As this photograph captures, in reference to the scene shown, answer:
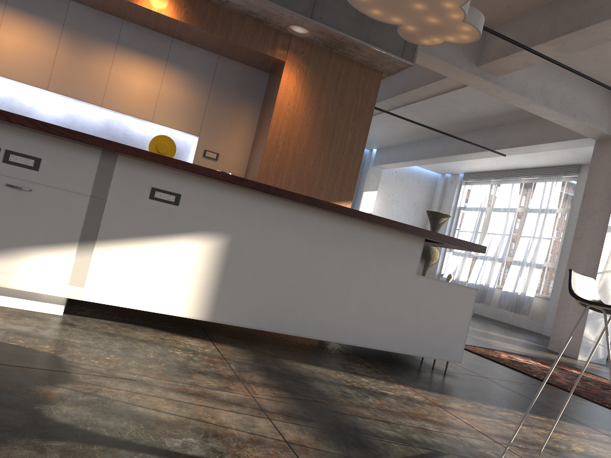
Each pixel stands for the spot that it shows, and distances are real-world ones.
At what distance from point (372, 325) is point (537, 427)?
115 cm

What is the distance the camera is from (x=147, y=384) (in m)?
2.05

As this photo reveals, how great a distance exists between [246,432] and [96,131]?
14.9 feet

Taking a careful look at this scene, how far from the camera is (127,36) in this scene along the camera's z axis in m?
5.24

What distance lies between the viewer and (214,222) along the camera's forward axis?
3059mm

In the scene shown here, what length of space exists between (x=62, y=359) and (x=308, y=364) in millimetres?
1385

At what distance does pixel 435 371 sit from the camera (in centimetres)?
386

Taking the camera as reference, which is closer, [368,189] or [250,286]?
[250,286]

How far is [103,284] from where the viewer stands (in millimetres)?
2853

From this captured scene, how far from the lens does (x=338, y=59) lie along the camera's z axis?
5525mm

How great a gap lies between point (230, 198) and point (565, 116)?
6181 mm

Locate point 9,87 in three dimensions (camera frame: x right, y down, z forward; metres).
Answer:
(-3.07, -1.48, 5.09)

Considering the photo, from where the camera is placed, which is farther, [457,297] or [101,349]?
[457,297]

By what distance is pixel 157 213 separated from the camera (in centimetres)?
294

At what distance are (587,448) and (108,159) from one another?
9.54ft

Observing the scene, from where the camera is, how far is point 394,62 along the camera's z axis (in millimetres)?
5399

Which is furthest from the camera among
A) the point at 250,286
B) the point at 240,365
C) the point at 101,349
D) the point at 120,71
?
the point at 120,71

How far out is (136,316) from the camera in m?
3.28

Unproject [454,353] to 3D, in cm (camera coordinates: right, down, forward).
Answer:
(91, 81, 378)

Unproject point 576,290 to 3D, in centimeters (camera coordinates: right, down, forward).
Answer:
(103, 21, 220)

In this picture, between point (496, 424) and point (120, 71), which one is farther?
point (120, 71)

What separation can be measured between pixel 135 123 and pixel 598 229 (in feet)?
21.7

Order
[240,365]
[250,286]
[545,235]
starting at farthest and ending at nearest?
[545,235]
[250,286]
[240,365]
